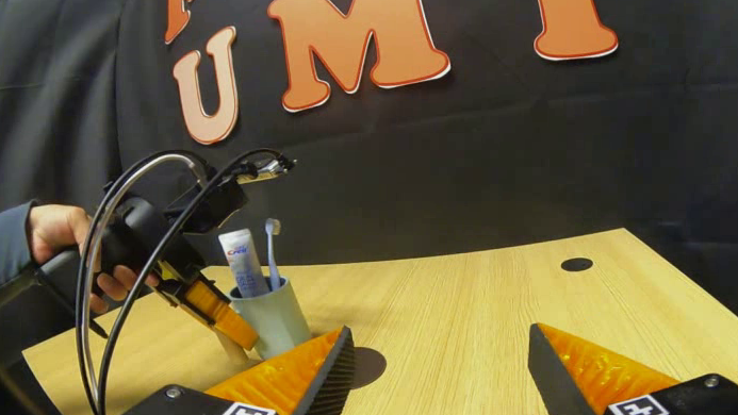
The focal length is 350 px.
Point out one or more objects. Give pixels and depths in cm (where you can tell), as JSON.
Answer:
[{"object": "coaster", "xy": [369, 367], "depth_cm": 37.9}, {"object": "cup", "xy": [278, 319]}]

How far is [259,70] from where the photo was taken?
28.72 inches

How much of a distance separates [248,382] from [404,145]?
1.934 ft

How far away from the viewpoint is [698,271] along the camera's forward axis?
1.494 feet

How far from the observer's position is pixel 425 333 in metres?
0.425

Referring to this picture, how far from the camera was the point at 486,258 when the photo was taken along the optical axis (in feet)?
2.032

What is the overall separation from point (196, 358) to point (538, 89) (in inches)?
30.41

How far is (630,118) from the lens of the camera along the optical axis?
445 millimetres

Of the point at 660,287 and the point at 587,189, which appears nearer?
the point at 660,287

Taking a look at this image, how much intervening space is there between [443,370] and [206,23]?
3.461 feet

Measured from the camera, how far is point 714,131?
36.5cm

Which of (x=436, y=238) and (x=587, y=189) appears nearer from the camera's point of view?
(x=587, y=189)

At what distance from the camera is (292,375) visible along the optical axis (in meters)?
0.112

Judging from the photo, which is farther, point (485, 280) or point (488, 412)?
point (485, 280)

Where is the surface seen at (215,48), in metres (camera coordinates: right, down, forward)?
(-0.441, -0.469, 0.768)

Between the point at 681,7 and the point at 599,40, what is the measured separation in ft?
0.704

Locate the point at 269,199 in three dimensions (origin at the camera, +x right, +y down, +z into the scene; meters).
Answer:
(-0.250, -0.020, 0.834)

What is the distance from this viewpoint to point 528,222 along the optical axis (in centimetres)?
59.4
